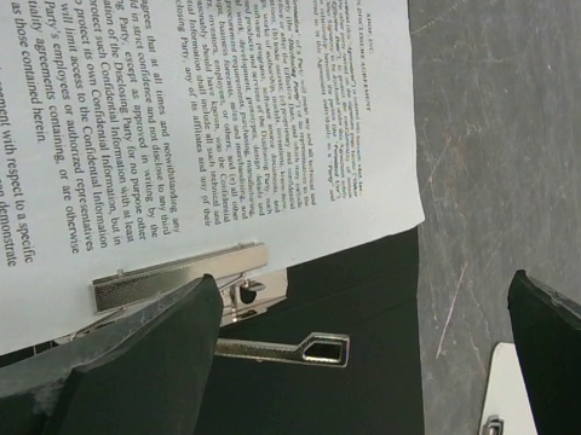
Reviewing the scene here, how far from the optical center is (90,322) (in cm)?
17.4

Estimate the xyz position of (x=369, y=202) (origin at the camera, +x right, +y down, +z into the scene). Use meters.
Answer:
(0.041, -0.008, 0.267)

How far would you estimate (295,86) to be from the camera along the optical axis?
0.754 feet

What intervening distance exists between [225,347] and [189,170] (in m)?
0.070

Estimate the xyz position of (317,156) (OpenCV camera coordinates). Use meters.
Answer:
(0.013, -0.028, 0.240)

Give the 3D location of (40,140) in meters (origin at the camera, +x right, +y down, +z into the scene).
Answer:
(-0.071, -0.022, 0.164)

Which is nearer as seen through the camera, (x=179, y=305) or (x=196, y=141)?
(x=179, y=305)

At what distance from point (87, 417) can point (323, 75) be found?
189 millimetres

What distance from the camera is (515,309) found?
0.448ft

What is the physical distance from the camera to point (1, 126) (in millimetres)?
157

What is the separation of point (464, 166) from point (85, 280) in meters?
0.253

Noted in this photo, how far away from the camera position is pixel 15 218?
15.9cm

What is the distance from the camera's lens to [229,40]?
0.207 m

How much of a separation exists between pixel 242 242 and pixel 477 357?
0.789 feet

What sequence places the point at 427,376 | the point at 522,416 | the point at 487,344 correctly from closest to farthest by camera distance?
the point at 427,376 → the point at 487,344 → the point at 522,416

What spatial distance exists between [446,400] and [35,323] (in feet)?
0.880

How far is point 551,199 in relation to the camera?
46.2 cm

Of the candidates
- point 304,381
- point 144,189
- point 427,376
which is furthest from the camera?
point 427,376

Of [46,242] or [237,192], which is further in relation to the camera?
[237,192]

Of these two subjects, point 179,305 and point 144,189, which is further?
point 144,189

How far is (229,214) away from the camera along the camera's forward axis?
20.9 cm

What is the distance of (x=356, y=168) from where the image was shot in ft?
0.850

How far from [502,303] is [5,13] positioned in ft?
1.205
